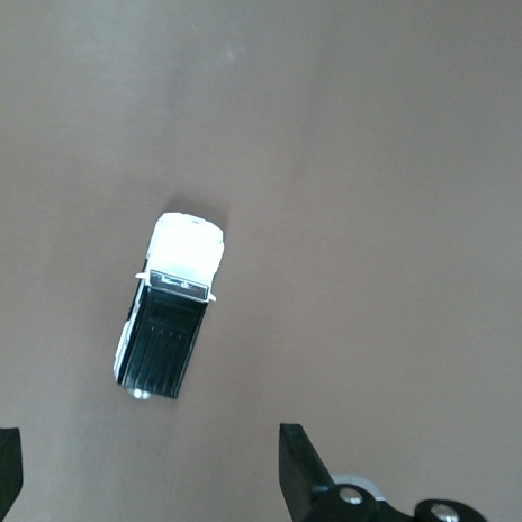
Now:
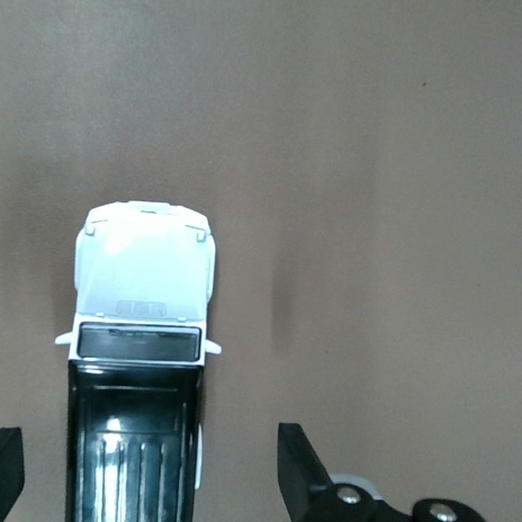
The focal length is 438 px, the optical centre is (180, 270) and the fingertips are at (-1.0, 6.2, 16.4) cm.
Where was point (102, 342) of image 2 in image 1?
[161, 281]
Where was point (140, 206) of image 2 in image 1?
[190, 217]
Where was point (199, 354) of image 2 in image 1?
[206, 297]
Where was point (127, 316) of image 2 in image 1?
[174, 272]
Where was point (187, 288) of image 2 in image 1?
[209, 268]
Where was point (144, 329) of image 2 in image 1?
[182, 280]
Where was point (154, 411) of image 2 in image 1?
[179, 318]
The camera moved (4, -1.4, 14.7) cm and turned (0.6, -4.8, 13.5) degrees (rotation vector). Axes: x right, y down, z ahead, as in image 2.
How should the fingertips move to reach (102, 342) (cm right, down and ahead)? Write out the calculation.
Same point in image 1: (161, 281)
Lens distortion: small
Corrected for the turn = (161, 281) rotated by (-0.6, 4.8, -13.5) degrees = (201, 285)
Shift in x = 201 − 102 = 99 px
Pixels from centre = 201 − 180 = 21 px
Depth = (focal length × move right − pixels from centre × move ahead) ÷ shift = (438 × 4 − 21 × 14.7) ÷ 99 = (1752 − 308.7) ÷ 99 = 1443.3 ÷ 99 = 14.6 cm
Right of the camera = (x − centre x) × depth ÷ focal length = (102 − 180) × 14.6 ÷ 438 = -2.6 cm
Down from the camera = (y − centre y) × depth ÷ focal length = (342 − 270) × 14.6 ÷ 438 = 2.4 cm
From the fingertips = (right, down, depth) − fingertips = (-2.6, 2.4, 14.6) − (-1.0, 6.2, 16.4) = (-1.6, -3.8, -1.8) cm
Is that point where the fingertips would close? no
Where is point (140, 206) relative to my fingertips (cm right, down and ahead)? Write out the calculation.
Same point in image 1: (190, 217)
Lens distortion: small
Corrected for the turn = (190, 217) rotated by (-0.6, 4.8, -13.5) degrees = (214, 216)
Shift in x = 214 − 140 = 74 px
Pixels from centre = 214 − 180 = 34 px
Depth = (focal length × move right − pixels from centre × move ahead) ÷ shift = (438 × 4 − 34 × 14.7) ÷ 74 = (1752 − 499.8) ÷ 74 = 1252.2 ÷ 74 = 16.9 cm
Right of the camera = (x − centre x) × depth ÷ focal length = (140 − 180) × 16.9 ÷ 438 = -1.5 cm
Down from the camera = (y − centre y) × depth ÷ focal length = (206 − 270) × 16.9 ÷ 438 = -2.5 cm
From the fingertips = (right, down, depth) − fingertips = (-1.5, -2.5, 16.9) − (-1.0, 6.2, 16.4) = (-0.5, -8.7, 0.5) cm
Is that point where the fingertips would close? no
